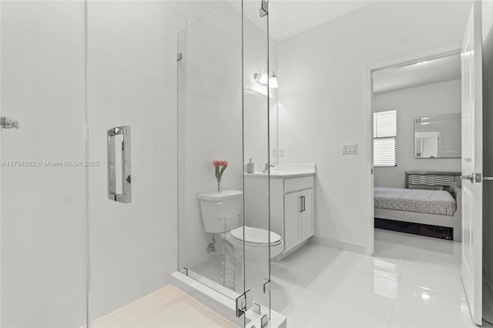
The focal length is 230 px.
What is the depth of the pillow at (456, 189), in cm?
332.2
